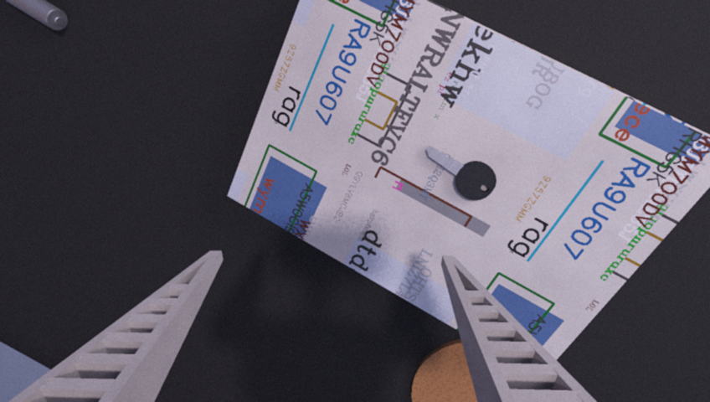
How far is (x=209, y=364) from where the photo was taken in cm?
29.8

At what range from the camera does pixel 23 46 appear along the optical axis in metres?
0.267

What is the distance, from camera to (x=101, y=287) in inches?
12.12

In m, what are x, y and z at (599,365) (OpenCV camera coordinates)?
(0.146, 0.098, 0.218)

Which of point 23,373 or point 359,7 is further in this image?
point 23,373

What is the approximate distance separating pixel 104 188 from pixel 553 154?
306mm

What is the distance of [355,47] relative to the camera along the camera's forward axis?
182 mm

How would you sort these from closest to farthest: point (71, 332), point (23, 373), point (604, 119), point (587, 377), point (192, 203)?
point (604, 119)
point (587, 377)
point (192, 203)
point (71, 332)
point (23, 373)

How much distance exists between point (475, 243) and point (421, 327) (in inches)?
3.24

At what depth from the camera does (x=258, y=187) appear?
0.215 meters

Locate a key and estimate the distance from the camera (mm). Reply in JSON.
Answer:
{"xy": [467, 175], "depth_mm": 180}

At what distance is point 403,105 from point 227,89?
0.395 ft

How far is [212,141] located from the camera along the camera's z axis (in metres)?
0.247

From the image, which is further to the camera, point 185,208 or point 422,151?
point 185,208

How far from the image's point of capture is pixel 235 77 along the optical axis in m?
0.231

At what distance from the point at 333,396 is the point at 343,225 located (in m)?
0.149

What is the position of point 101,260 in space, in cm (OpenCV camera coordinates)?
(-20.8, 4.9, 30.0)

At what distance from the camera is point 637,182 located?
16.6 cm

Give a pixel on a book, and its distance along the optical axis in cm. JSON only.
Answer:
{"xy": [468, 105], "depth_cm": 17.6}

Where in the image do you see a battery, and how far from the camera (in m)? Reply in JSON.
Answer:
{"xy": [43, 12], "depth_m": 0.239}
